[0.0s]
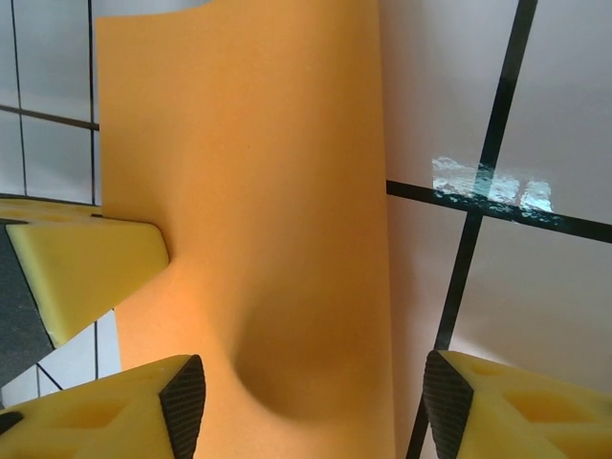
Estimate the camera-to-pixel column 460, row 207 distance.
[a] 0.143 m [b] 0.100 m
b

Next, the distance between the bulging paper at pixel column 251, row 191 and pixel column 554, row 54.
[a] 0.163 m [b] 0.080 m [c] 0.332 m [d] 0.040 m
b

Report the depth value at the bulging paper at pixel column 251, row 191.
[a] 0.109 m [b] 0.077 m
a

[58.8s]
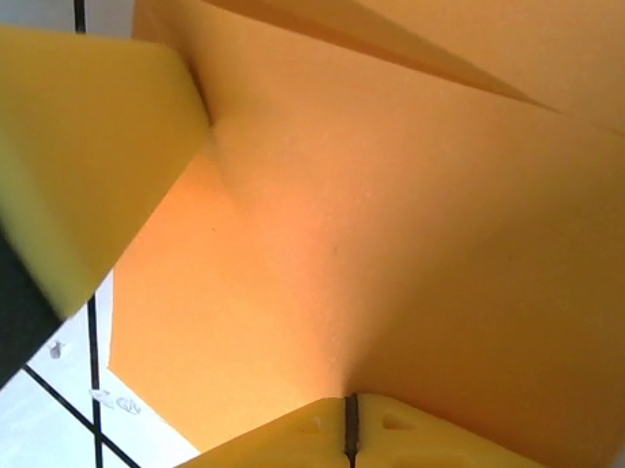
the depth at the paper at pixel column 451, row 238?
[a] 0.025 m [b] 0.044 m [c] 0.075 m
c

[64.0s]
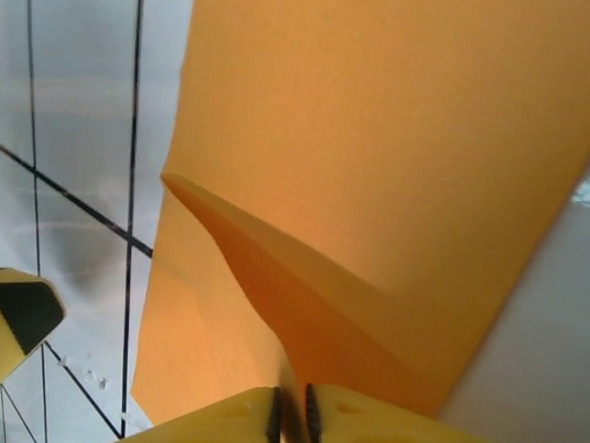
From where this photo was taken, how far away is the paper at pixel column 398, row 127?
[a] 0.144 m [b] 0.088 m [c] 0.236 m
b

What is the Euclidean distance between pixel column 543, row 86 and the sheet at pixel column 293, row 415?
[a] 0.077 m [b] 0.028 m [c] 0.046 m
a

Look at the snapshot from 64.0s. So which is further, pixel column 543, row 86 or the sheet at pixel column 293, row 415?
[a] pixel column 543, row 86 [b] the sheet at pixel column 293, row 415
b

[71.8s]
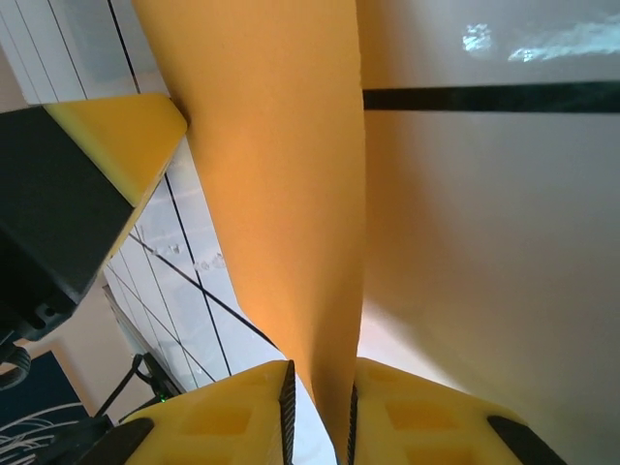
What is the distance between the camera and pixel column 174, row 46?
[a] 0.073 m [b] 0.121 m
b

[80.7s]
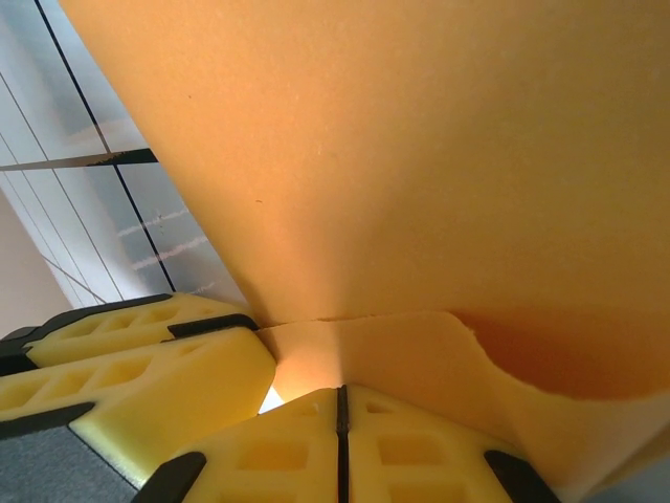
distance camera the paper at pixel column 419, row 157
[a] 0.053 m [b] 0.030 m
a

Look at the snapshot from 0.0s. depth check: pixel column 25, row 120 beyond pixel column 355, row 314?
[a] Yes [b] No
a

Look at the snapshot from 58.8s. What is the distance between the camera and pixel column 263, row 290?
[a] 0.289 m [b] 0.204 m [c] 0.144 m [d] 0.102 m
d

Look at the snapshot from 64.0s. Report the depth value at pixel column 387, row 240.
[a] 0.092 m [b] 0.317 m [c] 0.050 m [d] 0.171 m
a

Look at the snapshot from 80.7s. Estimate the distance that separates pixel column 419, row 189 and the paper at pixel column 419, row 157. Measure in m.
0.004 m

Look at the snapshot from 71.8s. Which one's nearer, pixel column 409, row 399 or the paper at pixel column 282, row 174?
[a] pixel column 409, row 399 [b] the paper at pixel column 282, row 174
a

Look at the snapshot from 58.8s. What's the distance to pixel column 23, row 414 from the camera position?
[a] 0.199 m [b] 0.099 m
a

